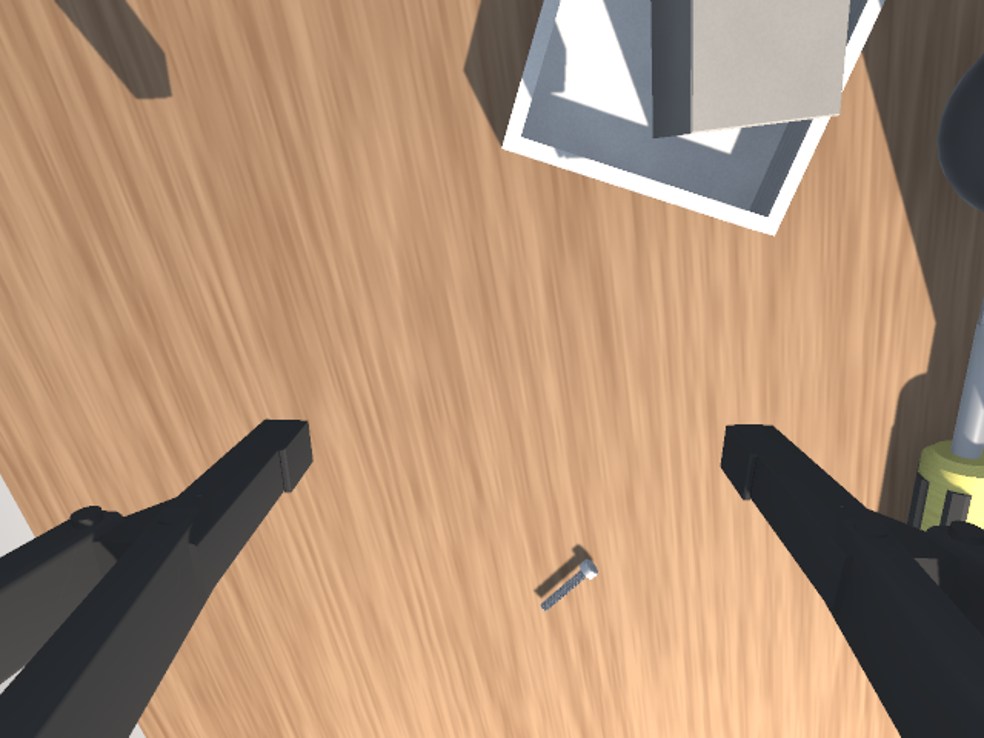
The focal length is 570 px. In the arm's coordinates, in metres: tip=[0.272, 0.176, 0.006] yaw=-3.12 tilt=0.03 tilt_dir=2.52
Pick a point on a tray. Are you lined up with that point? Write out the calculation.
Tray: pixel (617, 119)
Spot straight below the gripper: (509, 348)
Gap right in the image ≈ 0.034 m
Gap up in the image ≈ 0.076 m
Image right, in the arm's axes = (cos(yaw), sin(yaw)) = (cos(-3.12), sin(-3.12)) = (-1.000, -0.022)
Image up, in the arm's axes = (-sin(yaw), cos(yaw)) = (0.022, -1.000)
Move = gap right · image right + gap up · image up = 0.034 · (-1.000, -0.022) + 0.076 · (0.022, -1.000) = (-0.032, -0.077) m
New position = tip + move = (0.272, 0.176) + (-0.032, -0.077) = (0.240, 0.099) m
Distance to move = √((-0.032)² + (-0.077)²) = 0.083 m
Lined up (within 0.02 m)? 0.083 ≥ 0.02, so no
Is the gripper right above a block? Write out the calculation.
Block: pixel (744, 62)
Spot straight below the gripper: (509, 348)
Gap right in the image ≈ 0.057 m
Gap up in the image ≈ 0.087 m
Image right, in the arm's axes = (cos(yaw), sin(yaw)) = (cos(-3.12), sin(-3.12)) = (-1.000, -0.022)
Image up, in the arm's axes = (-sin(yaw), cos(yaw)) = (0.022, -1.000)
Move = gap right · image right + gap up · image up = 0.057 · (-1.000, -0.022) + 0.087 · (0.022, -1.000) = (-0.055, -0.088) m
New position = tip + move = (0.272, 0.176) + (-0.055, -0.088) = (0.217, 0.088) m
Distance to move = √((-0.055)² + (-0.088)²) = 0.104 m
Lined up (within 0.02 m)? 0.104 ≥ 0.02, so no
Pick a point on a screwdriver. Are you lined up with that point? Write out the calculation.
Screwdriver: pixel (958, 460)
Spot straight below the gripper: (509, 348)
Gap right in the image ≈ 0.160 m
Gap up in the image ≈ -0.037 m
Image right, in the arm's axes = (cos(yaw), sin(yaw)) = (cos(-3.12), sin(-3.12)) = (-1.000, -0.022)
Image up, in the arm's axes = (-sin(yaw), cos(yaw)) = (0.022, -1.000)
Move = gap right · image right + gap up · image up = 0.160 · (-1.000, -0.022) + (-0.037) · (0.022, -1.000) = (-0.161, 0.033) m
New position = tip + move = (0.272, 0.176) + (-0.161, 0.033) = (0.111, 0.209) m
Distance to move = √((-0.161)² + 0.033²) = 0.164 m
Lined up (within 0.02 m)? 0.164 ≥ 0.02, so no
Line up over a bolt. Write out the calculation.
Bolt: pixel (568, 586)
Spot straight below the gripper: (509, 348)
Gap right in the image ≈ 0.025 m
Gap up in the image ≈ -0.105 m
Image right, in the arm's axes = (cos(yaw), sin(yaw)) = (cos(-3.12), sin(-3.12)) = (-1.000, -0.022)
Image up, in the arm's axes = (-sin(yaw), cos(yaw)) = (0.022, -1.000)
Move = gap right · image right + gap up · image up = 0.025 · (-1.000, -0.022) + (-0.105) · (0.022, -1.000) = (-0.027, 0.104) m
New position = tip + move = (0.272, 0.176) + (-0.027, 0.104) = (0.245, 0.280) m
Distance to move = √((-0.027)² + 0.104²) = 0.107 m
Already lined up (within 0.02 m)? 0.107 ≥ 0.02, so no
